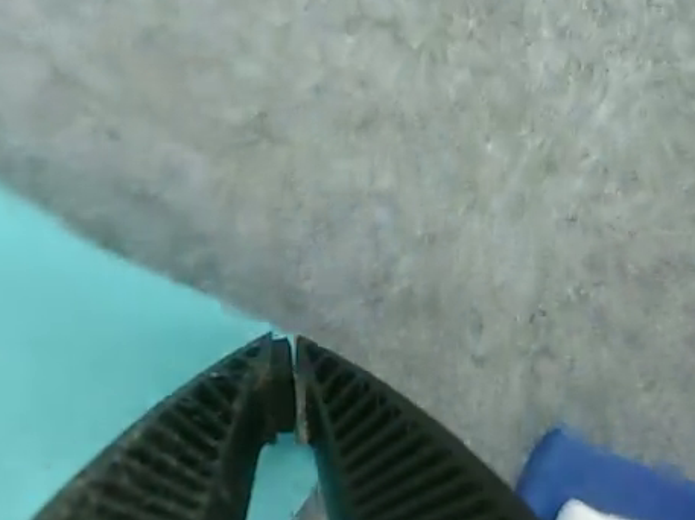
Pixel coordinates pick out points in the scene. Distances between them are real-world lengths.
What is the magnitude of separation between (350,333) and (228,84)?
6.1cm

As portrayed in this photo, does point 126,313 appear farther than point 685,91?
No

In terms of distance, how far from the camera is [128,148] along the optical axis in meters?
0.144

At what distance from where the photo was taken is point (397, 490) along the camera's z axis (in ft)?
0.308

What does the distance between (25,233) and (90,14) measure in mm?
46

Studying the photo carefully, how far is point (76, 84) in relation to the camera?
0.463 feet

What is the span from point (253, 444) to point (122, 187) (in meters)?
0.064

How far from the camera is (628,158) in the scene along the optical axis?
16.2cm

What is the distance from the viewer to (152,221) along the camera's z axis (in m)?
0.147

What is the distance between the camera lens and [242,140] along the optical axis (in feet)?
0.484

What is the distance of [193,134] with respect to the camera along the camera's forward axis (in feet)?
0.478

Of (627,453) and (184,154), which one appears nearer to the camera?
(184,154)

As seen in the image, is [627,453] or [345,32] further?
[627,453]

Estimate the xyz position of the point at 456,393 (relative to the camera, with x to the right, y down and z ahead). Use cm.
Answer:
(2.6, 3.1, 16.2)

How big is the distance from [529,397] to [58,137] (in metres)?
0.120

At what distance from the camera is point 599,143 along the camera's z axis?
0.160m

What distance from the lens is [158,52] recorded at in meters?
0.143

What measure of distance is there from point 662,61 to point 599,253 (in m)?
0.046

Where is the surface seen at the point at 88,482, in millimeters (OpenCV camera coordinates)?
(-35, 30, 92)

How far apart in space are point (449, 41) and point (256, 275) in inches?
2.61

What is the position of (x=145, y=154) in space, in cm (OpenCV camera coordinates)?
(-4.3, -2.2, 14.5)
